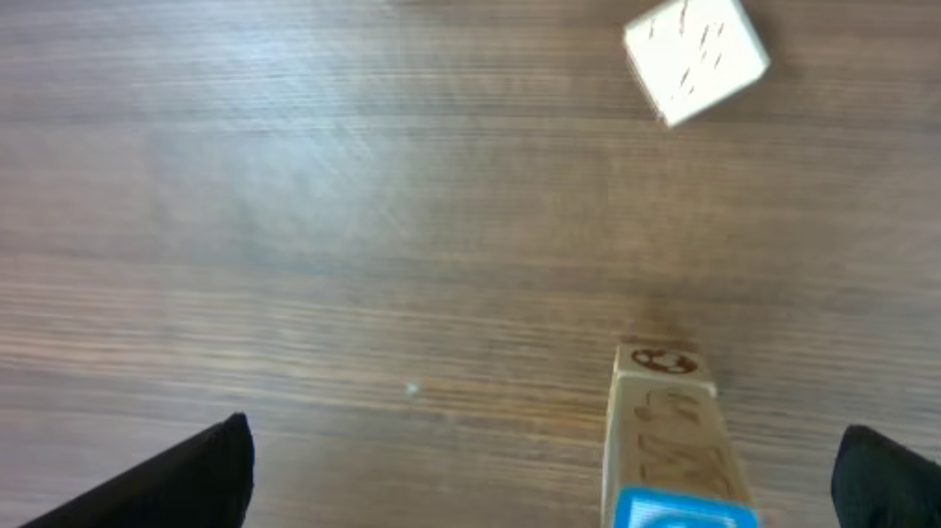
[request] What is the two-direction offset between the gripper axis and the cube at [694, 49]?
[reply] 0.042m to the right; 0.047m up
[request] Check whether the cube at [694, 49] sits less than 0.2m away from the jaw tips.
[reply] Yes
